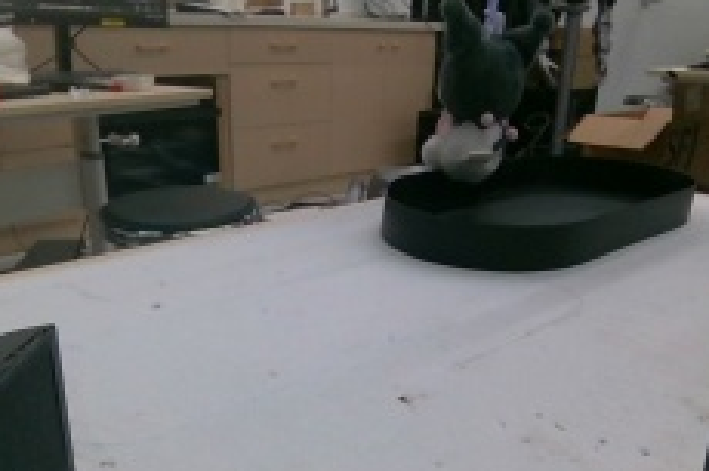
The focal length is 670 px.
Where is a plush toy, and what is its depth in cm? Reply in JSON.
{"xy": [485, 53], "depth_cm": 48.0}
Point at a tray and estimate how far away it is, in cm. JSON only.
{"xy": [519, 229], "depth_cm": 40.5}
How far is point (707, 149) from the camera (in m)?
2.191
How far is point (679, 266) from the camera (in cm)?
43.1
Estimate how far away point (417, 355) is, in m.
0.306
